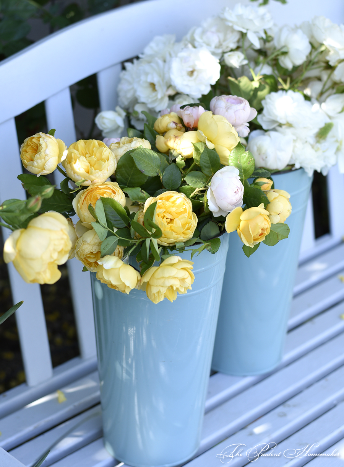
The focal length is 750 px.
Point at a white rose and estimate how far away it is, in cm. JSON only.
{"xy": [214, 36], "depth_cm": 116.6}
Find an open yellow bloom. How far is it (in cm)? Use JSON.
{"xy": [41, 247], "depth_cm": 83.8}
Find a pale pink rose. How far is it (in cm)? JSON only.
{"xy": [234, 112], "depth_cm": 101.5}
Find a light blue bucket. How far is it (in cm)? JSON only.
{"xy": [260, 292], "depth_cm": 124.4}
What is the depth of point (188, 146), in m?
0.982
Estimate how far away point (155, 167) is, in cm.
97.6
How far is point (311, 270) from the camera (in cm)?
158.7
